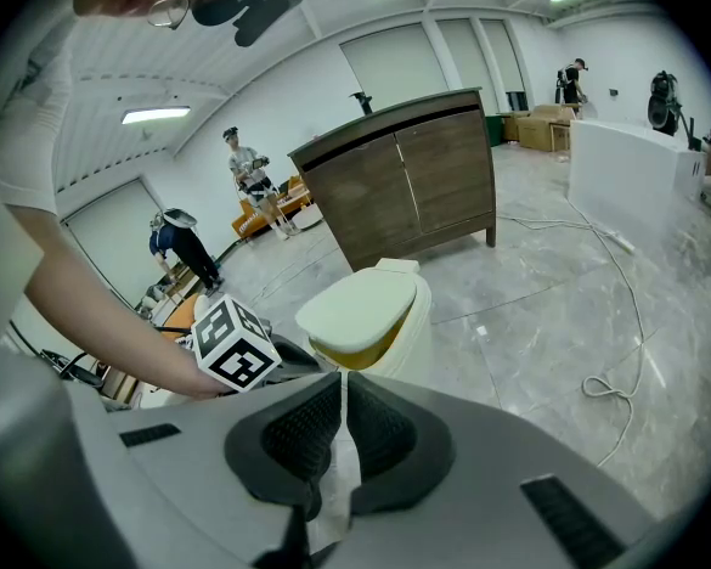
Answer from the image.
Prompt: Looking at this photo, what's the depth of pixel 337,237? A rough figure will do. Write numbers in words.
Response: Thirty-two inches

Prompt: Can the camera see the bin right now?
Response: Yep

